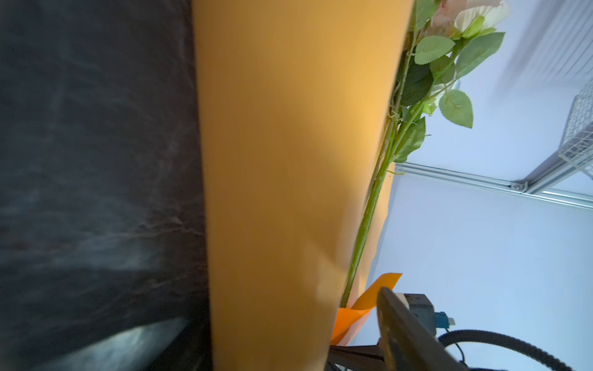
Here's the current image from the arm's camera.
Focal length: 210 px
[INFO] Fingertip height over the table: 0.03 metres
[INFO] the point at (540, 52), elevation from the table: 0.19 metres
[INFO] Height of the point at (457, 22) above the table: 0.06 metres
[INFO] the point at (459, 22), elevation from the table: 0.06 metres
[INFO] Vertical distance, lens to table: 0.07 metres
